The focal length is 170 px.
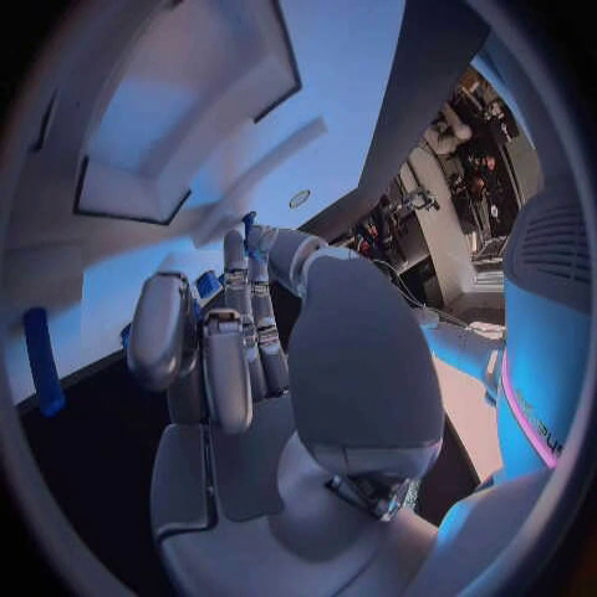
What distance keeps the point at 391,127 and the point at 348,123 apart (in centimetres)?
6.8

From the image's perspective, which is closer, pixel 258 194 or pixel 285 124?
pixel 285 124

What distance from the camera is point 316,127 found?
80mm

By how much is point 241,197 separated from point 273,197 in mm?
30

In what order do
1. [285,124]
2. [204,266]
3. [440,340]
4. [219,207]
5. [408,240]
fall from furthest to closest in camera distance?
[408,240] > [440,340] > [204,266] > [219,207] > [285,124]

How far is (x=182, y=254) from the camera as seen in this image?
0.372ft

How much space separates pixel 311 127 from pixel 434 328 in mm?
499

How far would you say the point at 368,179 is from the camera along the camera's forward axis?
0.22 meters

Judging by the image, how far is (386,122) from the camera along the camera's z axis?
0.10 metres

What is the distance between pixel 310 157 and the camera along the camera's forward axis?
10.2 cm

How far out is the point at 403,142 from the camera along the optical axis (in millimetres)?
150

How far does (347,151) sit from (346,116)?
43mm

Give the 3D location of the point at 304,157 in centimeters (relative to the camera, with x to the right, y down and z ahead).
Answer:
(0.6, -7.5, 9.8)

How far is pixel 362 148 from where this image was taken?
129 millimetres

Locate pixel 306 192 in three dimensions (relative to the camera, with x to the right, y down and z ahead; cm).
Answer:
(1.1, -8.0, 14.7)

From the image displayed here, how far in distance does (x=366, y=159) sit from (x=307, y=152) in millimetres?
104

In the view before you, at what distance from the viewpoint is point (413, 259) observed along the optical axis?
1.23 metres

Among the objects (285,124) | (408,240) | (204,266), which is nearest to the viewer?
(285,124)

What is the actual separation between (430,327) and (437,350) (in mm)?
58

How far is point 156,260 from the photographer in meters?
0.10

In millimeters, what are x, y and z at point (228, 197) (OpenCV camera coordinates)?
(-41, -50, 93)

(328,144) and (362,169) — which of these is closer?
(328,144)

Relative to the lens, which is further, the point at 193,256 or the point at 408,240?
the point at 408,240
